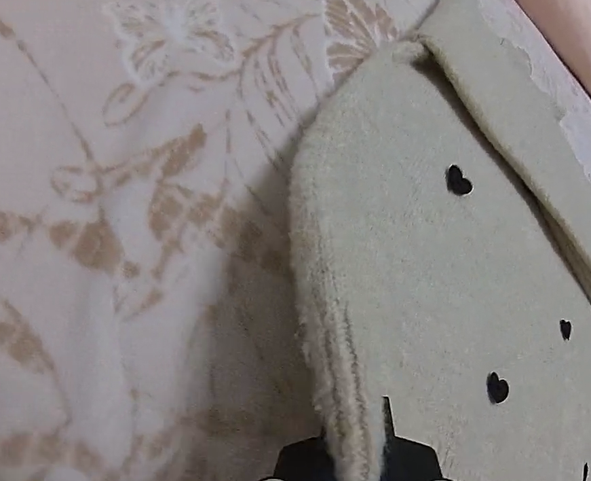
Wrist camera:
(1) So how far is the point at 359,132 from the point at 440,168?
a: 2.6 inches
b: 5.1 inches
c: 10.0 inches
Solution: a
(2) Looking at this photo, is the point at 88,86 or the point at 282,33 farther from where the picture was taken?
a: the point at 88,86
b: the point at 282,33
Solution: b
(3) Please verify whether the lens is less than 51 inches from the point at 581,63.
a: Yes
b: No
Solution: a
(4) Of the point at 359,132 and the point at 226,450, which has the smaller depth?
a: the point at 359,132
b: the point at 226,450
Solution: b
